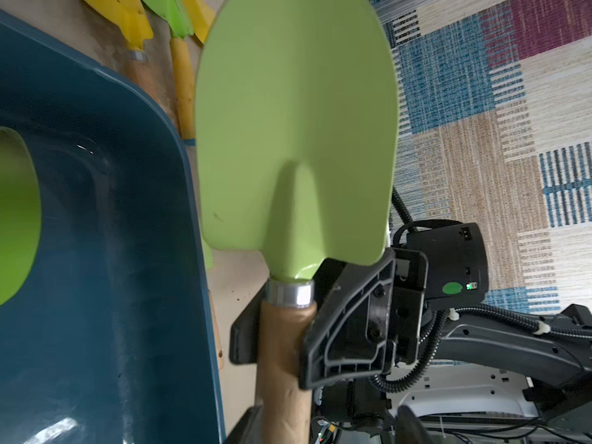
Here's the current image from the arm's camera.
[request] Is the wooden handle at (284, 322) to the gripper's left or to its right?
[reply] Left.
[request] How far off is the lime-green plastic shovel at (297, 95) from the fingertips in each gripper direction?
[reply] 1.2 centimeters left, then 8.7 centimeters up, then 4.0 centimeters forward.
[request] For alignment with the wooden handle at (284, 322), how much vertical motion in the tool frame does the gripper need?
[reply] 1.2 centimeters up.
